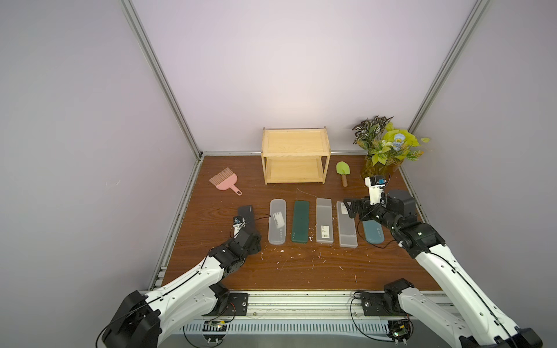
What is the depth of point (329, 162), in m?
0.971
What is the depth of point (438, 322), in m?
0.510
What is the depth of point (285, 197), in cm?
103.9
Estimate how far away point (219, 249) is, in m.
0.618
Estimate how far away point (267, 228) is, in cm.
92.4
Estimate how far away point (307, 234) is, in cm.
89.9
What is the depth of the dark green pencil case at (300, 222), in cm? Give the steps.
Actual span: about 19.9 cm
Edges: (299, 243), (301, 200)
Apparent span = sqrt((301 - 299)^2 + (243 - 200)^2) = 43 px
Focal length: about 210 px
Distance = focal length * actual span / apparent span = 210 * 19.9 / 43 = 97.2 cm
